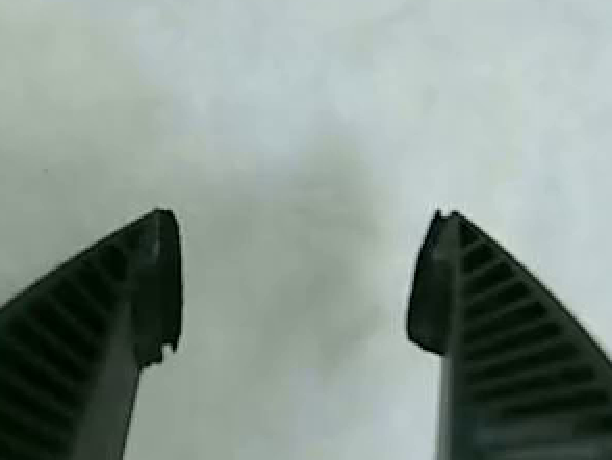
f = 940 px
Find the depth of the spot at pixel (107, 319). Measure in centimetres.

11.2

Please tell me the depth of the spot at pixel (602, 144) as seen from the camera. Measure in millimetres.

183

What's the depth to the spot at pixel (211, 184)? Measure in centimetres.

16.5

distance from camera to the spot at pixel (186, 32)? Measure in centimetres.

16.2

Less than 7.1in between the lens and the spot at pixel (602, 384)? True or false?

true

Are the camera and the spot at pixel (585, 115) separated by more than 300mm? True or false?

false

